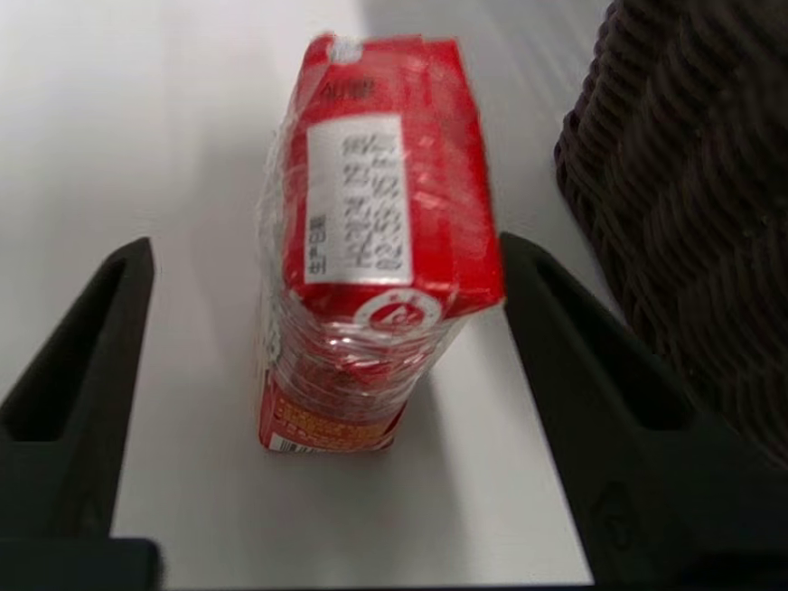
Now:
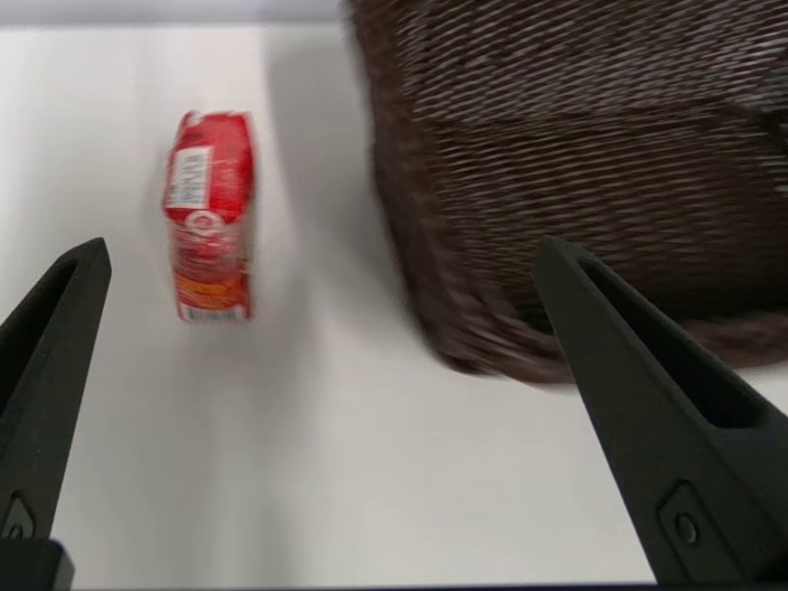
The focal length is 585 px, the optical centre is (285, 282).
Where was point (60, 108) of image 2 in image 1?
[40, 61]
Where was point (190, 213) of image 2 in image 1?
[371, 297]
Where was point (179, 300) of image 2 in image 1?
[270, 428]
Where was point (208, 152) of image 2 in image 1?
[394, 128]
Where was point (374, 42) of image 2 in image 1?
out of view
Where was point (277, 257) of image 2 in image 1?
hidden
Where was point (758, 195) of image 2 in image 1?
out of view
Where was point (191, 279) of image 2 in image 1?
[312, 413]
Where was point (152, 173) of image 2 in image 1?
[194, 168]
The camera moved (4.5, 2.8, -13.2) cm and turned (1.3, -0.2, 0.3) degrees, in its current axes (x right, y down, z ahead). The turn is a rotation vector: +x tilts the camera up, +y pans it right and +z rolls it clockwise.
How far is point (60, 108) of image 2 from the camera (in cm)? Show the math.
In image 1: (40, 61)
Lens distortion: small
Without the rotation = (40, 61) rotated by (-1.3, 0.2, -0.3) degrees = (43, 78)
Disparity in y = 78 − 108 = -30 px
Pixels from centre = 78 − 282 = -204 px
Depth = (focal length × move down − pixels from centre × move ahead) ÷ disparity = (585 × 2.8 − (-204) × (-13.2)) ÷ (-30) = (1638 − 2692.8) ÷ (-30) = -1054.8 ÷ (-30) = 35.2 cm
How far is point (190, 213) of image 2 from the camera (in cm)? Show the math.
In image 1: (371, 297)
Lens distortion: small
Without the rotation = (371, 297) rotated by (-1.3, 0.2, -0.3) degrees = (373, 310)
Disparity in x = 373 − 190 = 183 px
Pixels from centre = 373 − 285 = 88 px
Depth = (focal length × move right − pixels from centre × move ahead) ÷ disparity = (585 × 4.5 − 88 × (-13.2)) ÷ 183 = (2632.5 − (-1161.6)) ÷ 183 = 3794.1 ÷ 183 = 20.7 cm
